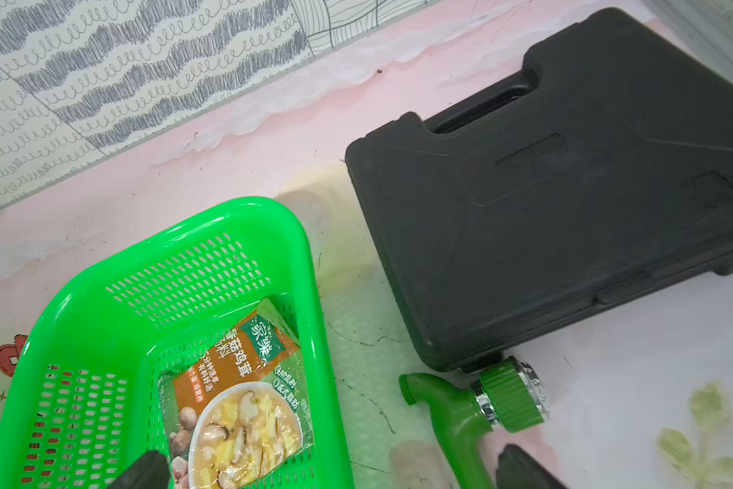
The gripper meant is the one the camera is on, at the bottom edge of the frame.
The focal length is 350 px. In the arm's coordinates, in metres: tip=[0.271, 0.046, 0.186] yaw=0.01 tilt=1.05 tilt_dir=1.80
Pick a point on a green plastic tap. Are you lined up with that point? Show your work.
Green plastic tap: pixel (503, 399)
Where the gripper would land if lowered vertically: (420, 482)
Offset right in the image ≈ 0.058 m
Offset up in the image ≈ 0.038 m
Image right, in the arm's axes = (cos(yaw), sin(yaw)) = (cos(0.01), sin(0.01)) = (1.000, 0.010)
Image up, in the arm's axes = (-sin(yaw), cos(yaw)) = (-0.010, 1.000)
Move = offset right · image right + offset up · image up = 0.058 · (1.000, 0.010) + 0.038 · (-0.010, 1.000) = (0.058, 0.039) m
New position = tip + move = (0.271, 0.046) + (0.058, 0.039) = (0.329, 0.085) m
Distance to move = √(0.058² + 0.039²) = 0.070 m
Lined up (within 0.02 m)? 0.070 ≥ 0.02, so no
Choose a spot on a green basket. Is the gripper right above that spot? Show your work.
Green basket: pixel (136, 317)
Where the gripper would land if lowered vertically: (420, 482)
Offset right in the image ≈ -0.248 m
Offset up in the image ≈ 0.127 m
Image right, in the arm's axes = (cos(yaw), sin(yaw)) = (cos(0.01), sin(0.01)) = (1.000, 0.010)
Image up, in the arm's axes = (-sin(yaw), cos(yaw)) = (-0.010, 1.000)
Move = offset right · image right + offset up · image up = -0.248 · (1.000, 0.010) + 0.127 · (-0.010, 1.000) = (-0.249, 0.125) m
New position = tip + move = (0.271, 0.046) + (-0.249, 0.125) = (0.022, 0.171) m
Distance to move = √((-0.249)² + 0.125²) = 0.279 m
Lined up (within 0.02 m)? 0.279 ≥ 0.02, so no
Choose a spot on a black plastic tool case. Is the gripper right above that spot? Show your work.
Black plastic tool case: pixel (610, 176)
Where the gripper would land if lowered vertically: (420, 482)
Offset right in the image ≈ 0.141 m
Offset up in the image ≈ 0.146 m
Image right, in the arm's axes = (cos(yaw), sin(yaw)) = (cos(0.01), sin(0.01)) = (1.000, 0.010)
Image up, in the arm's axes = (-sin(yaw), cos(yaw)) = (-0.010, 1.000)
Move = offset right · image right + offset up · image up = 0.141 · (1.000, 0.010) + 0.146 · (-0.010, 1.000) = (0.140, 0.147) m
New position = tip + move = (0.271, 0.046) + (0.140, 0.147) = (0.411, 0.193) m
Distance to move = √(0.140² + 0.147²) = 0.203 m
Lined up (within 0.02 m)? 0.203 ≥ 0.02, so no
